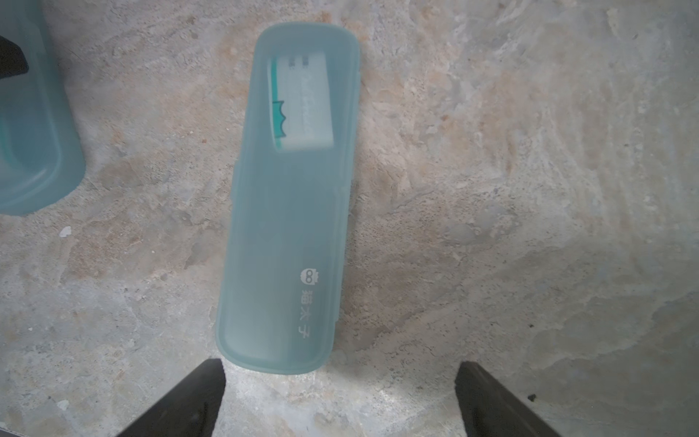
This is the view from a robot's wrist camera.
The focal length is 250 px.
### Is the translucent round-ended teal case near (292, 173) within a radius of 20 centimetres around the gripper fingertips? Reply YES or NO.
YES

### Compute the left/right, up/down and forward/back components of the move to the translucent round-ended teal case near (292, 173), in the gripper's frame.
left 3.4 centimetres, up 4.4 centimetres, forward 10.1 centimetres

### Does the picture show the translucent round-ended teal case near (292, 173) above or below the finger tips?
above

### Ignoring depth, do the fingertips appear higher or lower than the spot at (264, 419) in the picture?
higher

